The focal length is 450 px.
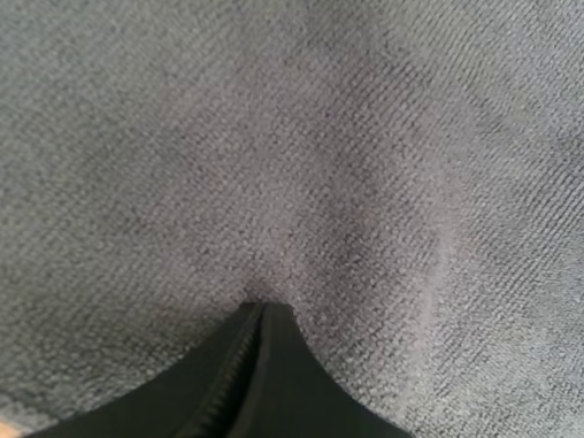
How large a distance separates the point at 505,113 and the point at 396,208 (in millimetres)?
50

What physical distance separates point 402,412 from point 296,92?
9.6cm

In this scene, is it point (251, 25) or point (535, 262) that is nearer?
point (251, 25)

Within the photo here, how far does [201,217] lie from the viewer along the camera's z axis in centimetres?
11.7

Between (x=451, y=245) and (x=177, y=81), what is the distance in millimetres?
90

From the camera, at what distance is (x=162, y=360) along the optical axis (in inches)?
4.51

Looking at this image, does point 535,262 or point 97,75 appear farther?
point 535,262

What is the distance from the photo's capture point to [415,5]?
12.9 cm

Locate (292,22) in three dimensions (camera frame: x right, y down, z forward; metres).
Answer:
(0.000, -0.054, 0.122)

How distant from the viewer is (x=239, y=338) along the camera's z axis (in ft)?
0.323

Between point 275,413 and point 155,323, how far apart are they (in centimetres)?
5.8

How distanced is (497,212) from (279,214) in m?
0.069

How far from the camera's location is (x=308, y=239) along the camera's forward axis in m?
0.123

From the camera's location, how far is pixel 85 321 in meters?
0.110

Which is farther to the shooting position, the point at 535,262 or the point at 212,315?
the point at 535,262

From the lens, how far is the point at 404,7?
0.420 ft

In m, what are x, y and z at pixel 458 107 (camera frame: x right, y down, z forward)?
(0.051, -0.034, 0.135)

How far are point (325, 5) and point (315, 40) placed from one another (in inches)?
0.42

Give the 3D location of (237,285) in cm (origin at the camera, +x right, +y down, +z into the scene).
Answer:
(-1.4, 1.7, 11.9)

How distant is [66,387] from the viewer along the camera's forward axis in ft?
0.357

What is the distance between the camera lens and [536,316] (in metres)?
0.139
